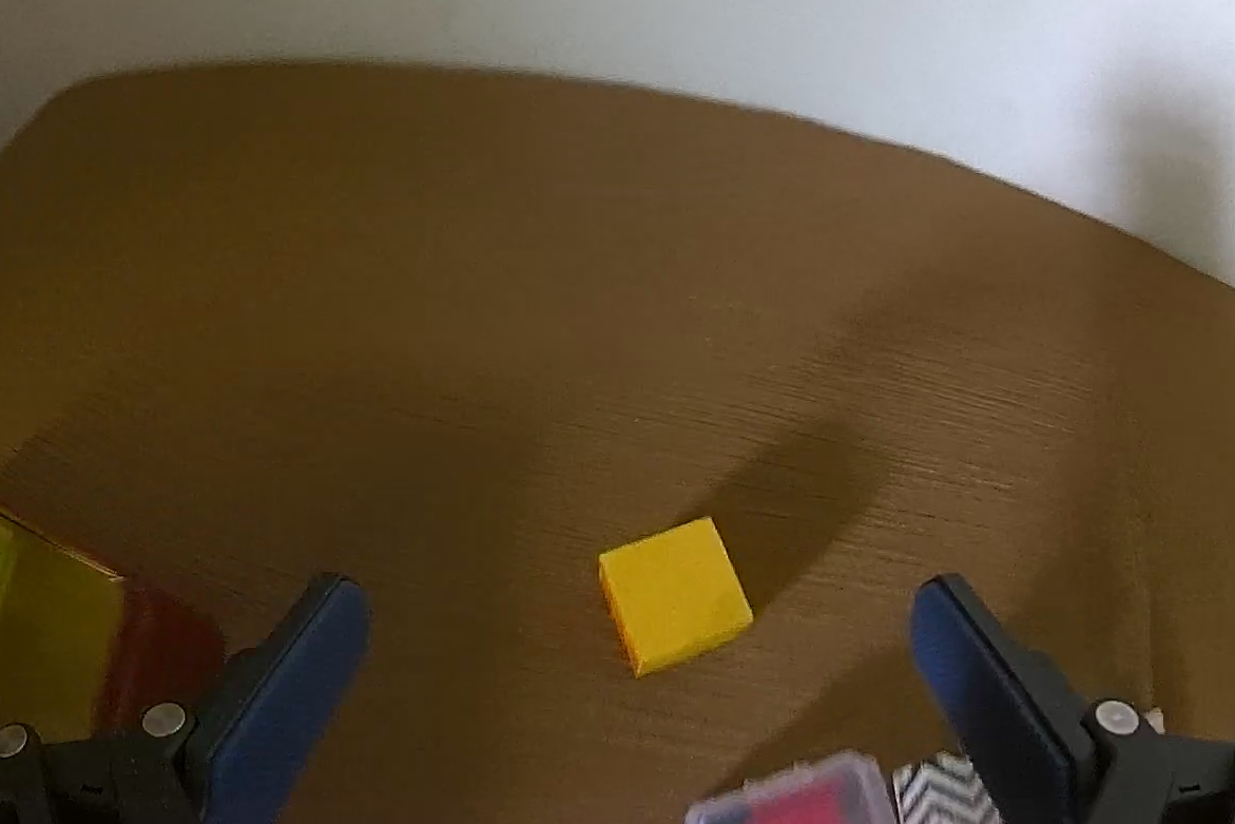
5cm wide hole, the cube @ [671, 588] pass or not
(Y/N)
Y.
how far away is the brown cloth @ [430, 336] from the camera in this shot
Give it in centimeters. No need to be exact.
23cm.
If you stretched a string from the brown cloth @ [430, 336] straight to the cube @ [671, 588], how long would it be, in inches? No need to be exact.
5in.
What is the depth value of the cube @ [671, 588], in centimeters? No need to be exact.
16cm.
